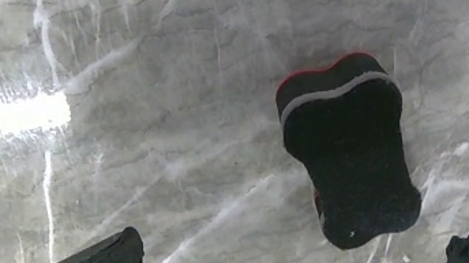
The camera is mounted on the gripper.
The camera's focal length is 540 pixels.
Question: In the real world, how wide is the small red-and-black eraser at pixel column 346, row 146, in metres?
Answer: Roughly 0.034 m

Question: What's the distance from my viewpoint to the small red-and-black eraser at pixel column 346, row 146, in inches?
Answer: Roughly 6.9 in

